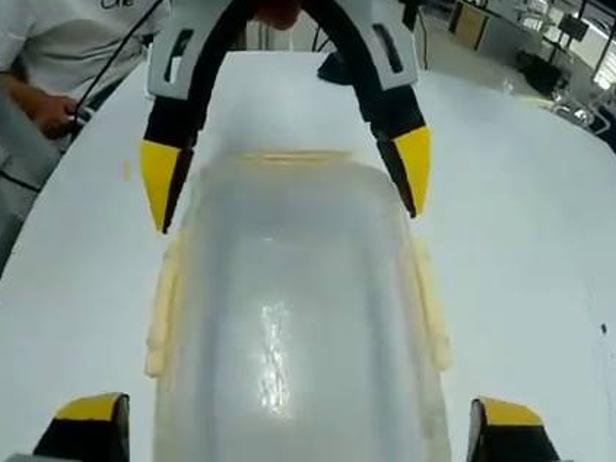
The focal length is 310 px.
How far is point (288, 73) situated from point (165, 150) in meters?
0.34

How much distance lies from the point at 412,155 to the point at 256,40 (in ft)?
6.38

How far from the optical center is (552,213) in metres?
0.29

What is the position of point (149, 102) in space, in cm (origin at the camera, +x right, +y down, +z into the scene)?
(-20.5, -17.2, 34.0)

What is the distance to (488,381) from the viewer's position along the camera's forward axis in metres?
0.17

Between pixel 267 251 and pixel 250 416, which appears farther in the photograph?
pixel 267 251

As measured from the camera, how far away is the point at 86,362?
0.15 metres

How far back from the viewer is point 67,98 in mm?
447

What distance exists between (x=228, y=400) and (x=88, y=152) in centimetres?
30.7

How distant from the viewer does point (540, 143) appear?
397 millimetres

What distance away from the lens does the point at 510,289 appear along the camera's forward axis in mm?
216

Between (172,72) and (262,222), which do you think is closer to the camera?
(172,72)

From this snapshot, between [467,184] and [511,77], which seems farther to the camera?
[511,77]

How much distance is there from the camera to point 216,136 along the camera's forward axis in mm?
296

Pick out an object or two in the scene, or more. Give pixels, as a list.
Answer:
- clear plastic container [288, 331]
- white T-shirt [75, 10]

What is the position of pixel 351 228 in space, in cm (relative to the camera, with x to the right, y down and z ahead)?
(3.2, -0.2, 22.4)

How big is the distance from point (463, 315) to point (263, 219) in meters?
0.17

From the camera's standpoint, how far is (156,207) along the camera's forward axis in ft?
0.47
